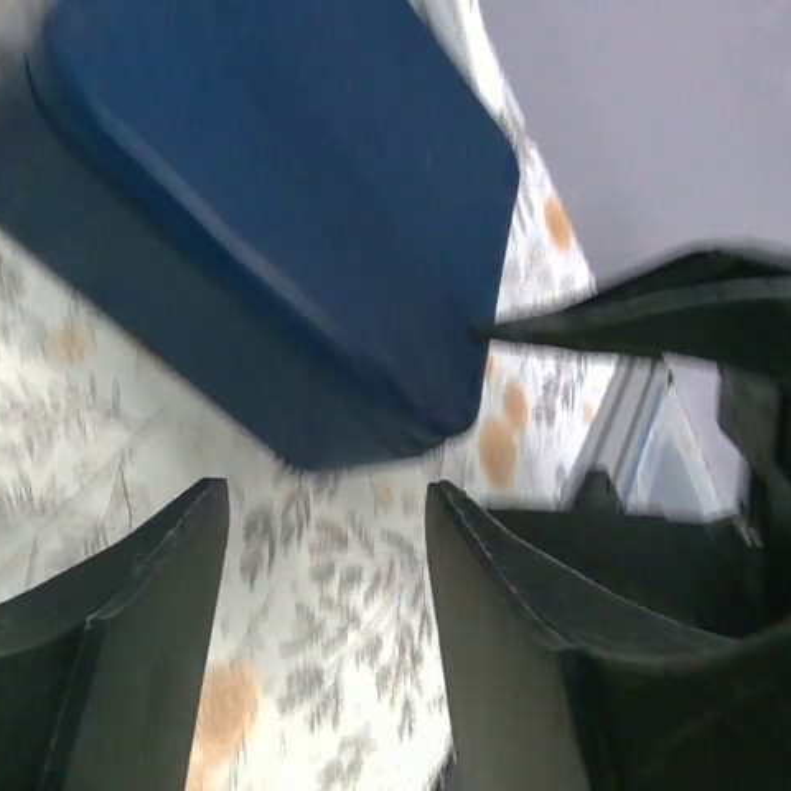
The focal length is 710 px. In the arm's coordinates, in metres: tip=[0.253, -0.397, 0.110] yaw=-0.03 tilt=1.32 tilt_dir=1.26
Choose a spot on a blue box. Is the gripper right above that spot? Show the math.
Blue box: at (239, 155)
Spot straight below the gripper: (82, 535)
Offset right in the picture ≈ 0.001 m
Offset up in the picture ≈ 0.105 m
Picture right, in the arm's axes = (cos(yaw), sin(yaw)) = (cos(-0.03), sin(-0.03)) = (1.000, -0.030)
Picture up, in the arm's axes = (-sin(yaw), cos(yaw)) = (0.030, 1.000)
Move = offset right · picture right + offset up · picture up = 0.001 · (1.000, -0.030) + 0.105 · (0.030, 1.000) = (0.004, 0.105) m
Target = tip + move = (0.253, -0.397) + (0.004, 0.105) = (0.257, -0.292) m
Length of the move = √(0.004² + 0.105²) = 0.105 m
Lined up (within 0.02 m)? 0.105 ≥ 0.02, so no
